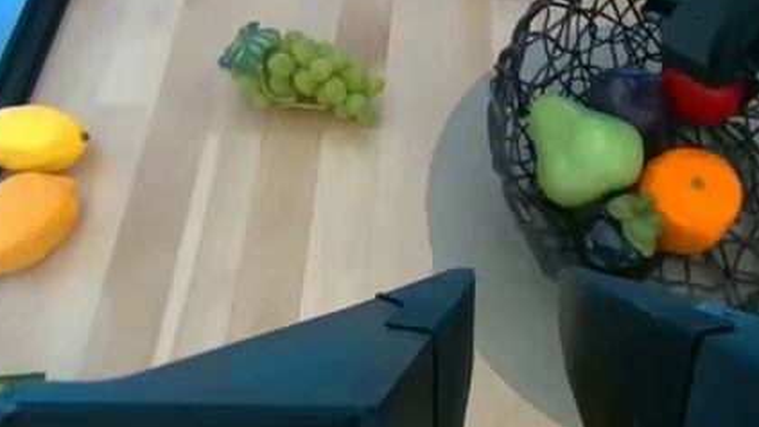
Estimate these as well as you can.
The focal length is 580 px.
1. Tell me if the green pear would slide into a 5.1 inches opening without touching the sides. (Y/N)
Y.
